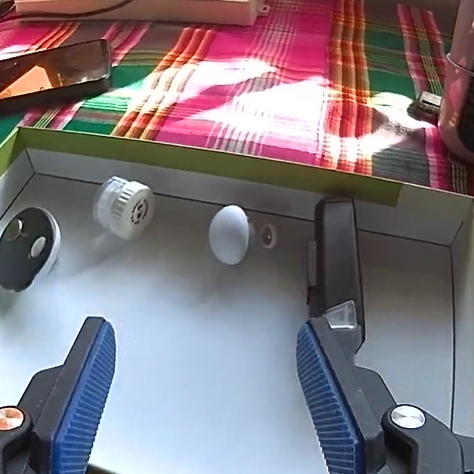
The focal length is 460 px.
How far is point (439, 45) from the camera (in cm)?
36.7
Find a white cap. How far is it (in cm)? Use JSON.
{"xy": [123, 205], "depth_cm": 20.9}
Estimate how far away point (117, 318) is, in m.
0.20
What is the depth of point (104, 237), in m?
0.23
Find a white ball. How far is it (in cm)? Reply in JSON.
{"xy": [227, 228], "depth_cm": 20.0}
